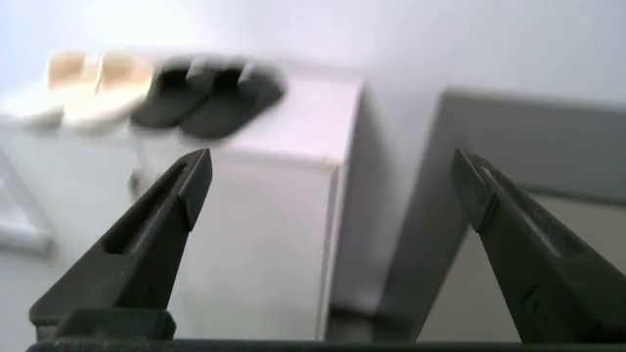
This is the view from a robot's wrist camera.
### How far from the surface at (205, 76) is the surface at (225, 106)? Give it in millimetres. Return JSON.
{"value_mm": 86}

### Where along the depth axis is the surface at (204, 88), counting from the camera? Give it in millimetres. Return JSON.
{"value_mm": 447}

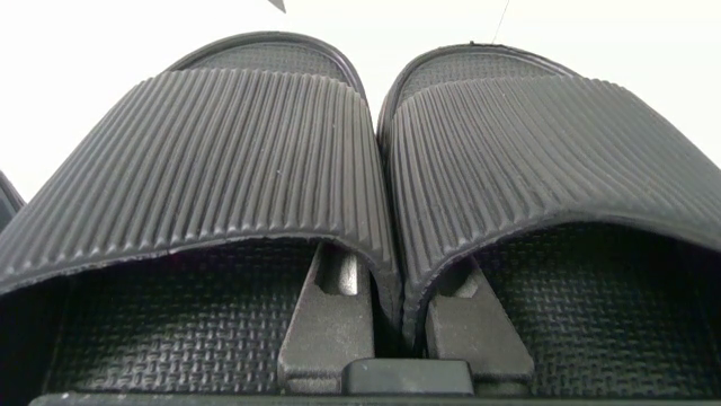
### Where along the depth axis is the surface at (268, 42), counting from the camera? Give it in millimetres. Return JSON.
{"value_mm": 177}

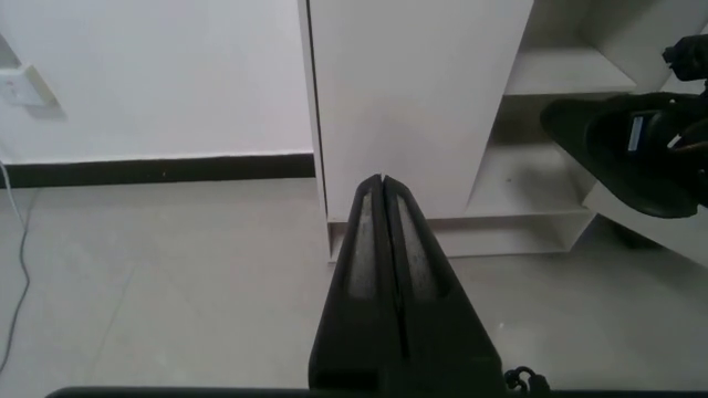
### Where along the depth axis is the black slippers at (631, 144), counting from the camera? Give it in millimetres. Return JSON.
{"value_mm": 305}

